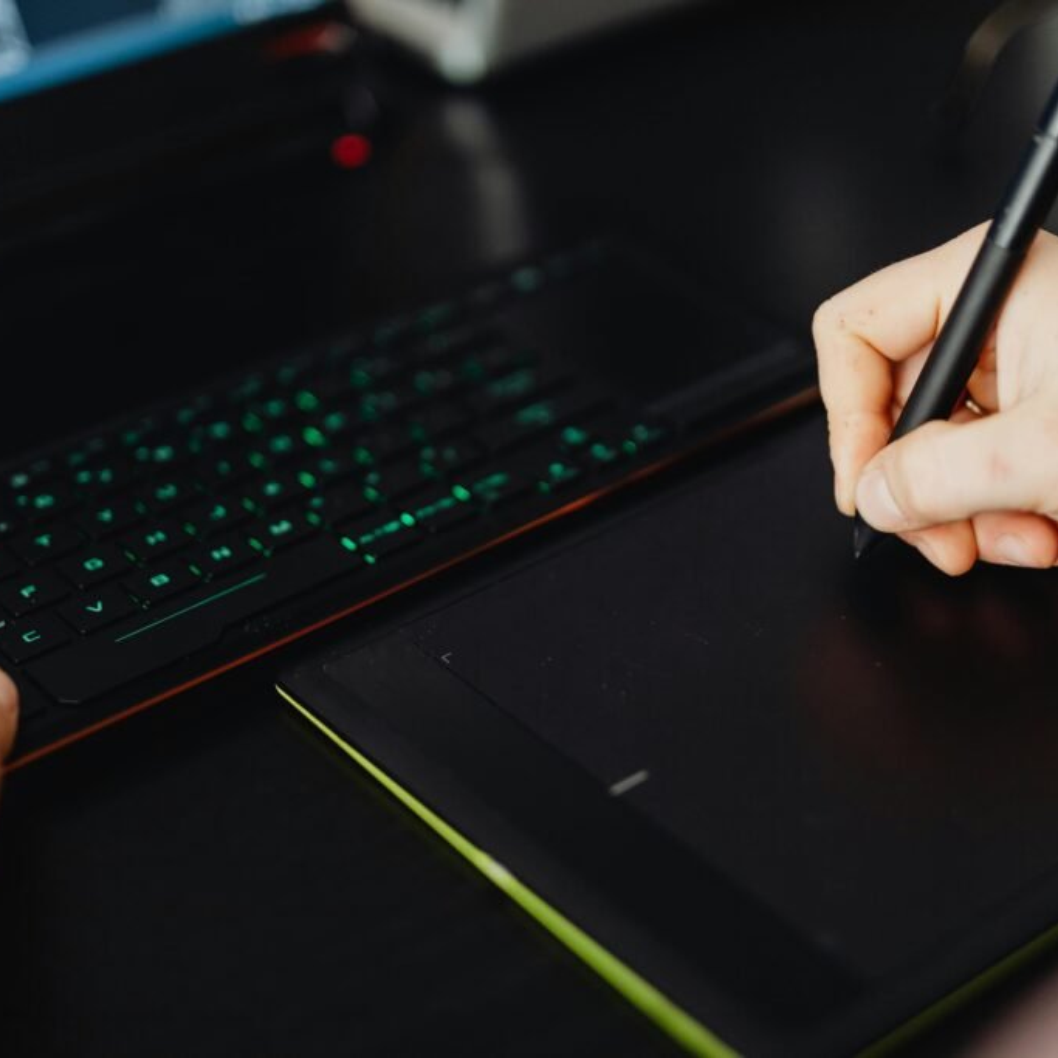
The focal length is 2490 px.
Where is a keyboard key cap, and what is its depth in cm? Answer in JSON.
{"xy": [186, 625], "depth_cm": 59.4}
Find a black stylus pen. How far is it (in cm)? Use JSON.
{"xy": [1012, 233], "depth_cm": 58.4}
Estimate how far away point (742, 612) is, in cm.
60.0
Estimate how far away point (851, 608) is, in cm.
60.2
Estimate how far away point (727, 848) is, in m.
0.539
